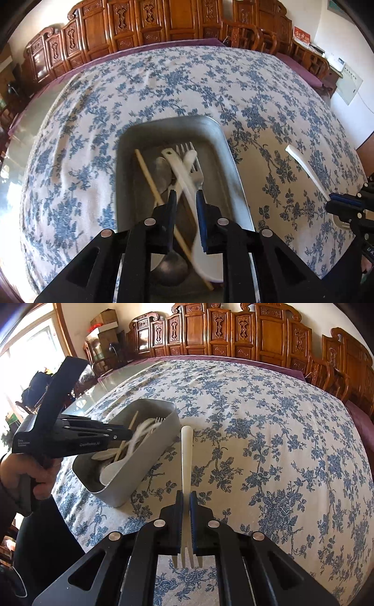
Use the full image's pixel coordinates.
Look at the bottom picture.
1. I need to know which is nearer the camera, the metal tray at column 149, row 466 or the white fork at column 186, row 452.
the white fork
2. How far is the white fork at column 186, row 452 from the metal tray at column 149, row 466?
10.3 centimeters
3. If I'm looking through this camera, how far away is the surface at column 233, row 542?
6.2 centimeters
